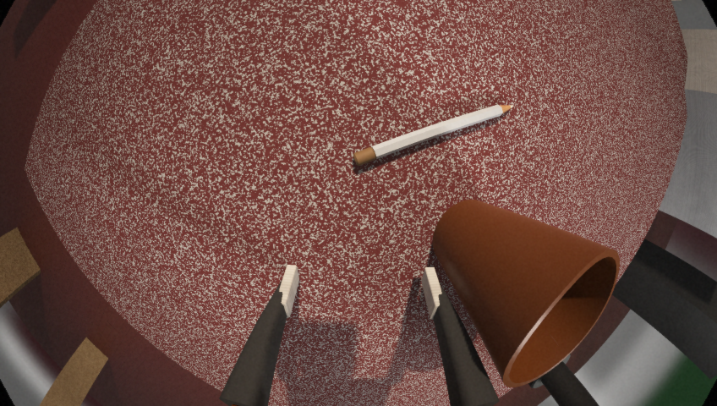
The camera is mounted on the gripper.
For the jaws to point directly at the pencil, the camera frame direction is up.
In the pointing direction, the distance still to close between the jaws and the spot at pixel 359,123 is 0.03m.
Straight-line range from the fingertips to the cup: 0.10m.
